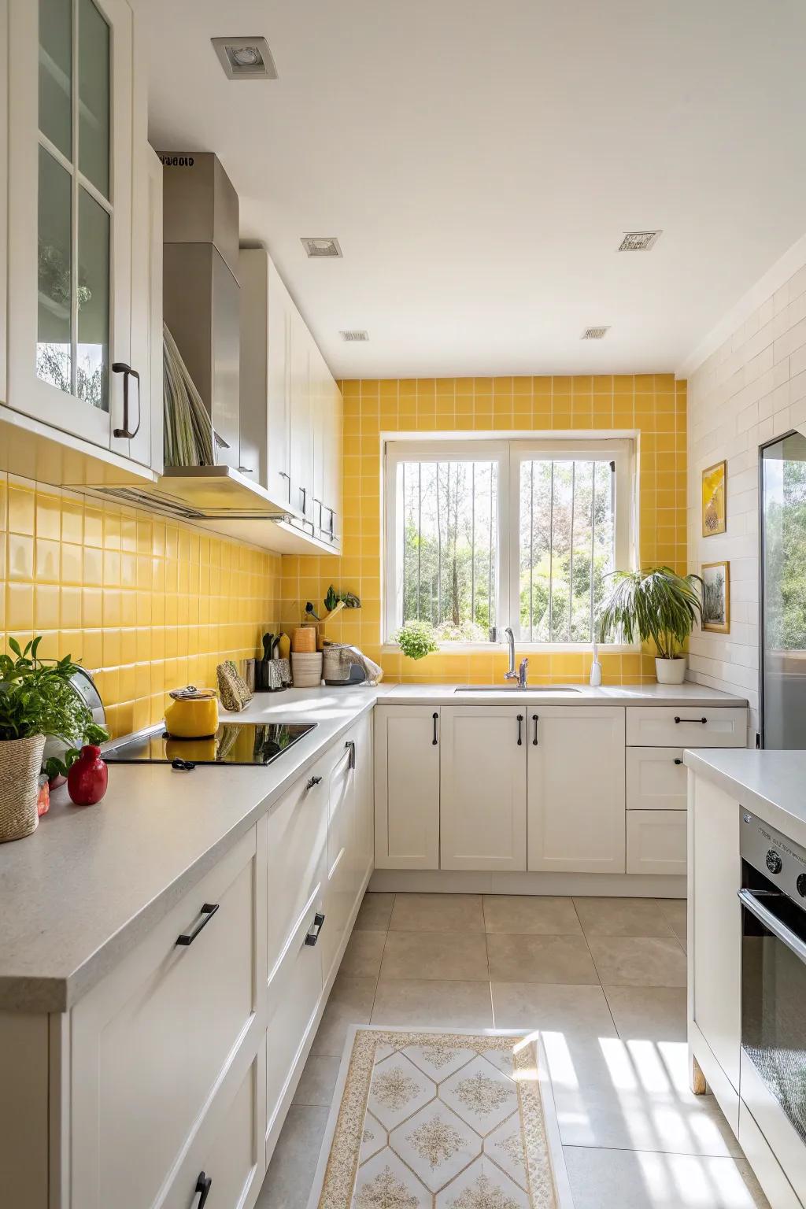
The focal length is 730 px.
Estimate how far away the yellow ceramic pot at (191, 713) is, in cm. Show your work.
Opposite edges: (164, 713), (218, 713)
Physical size ≈ 15.0 cm
Apparent size = 218 - 164 = 54 px
Distance from the camera = focal length × physical size / apparent size = 730 × 15.0 / 54 = 202.8 cm
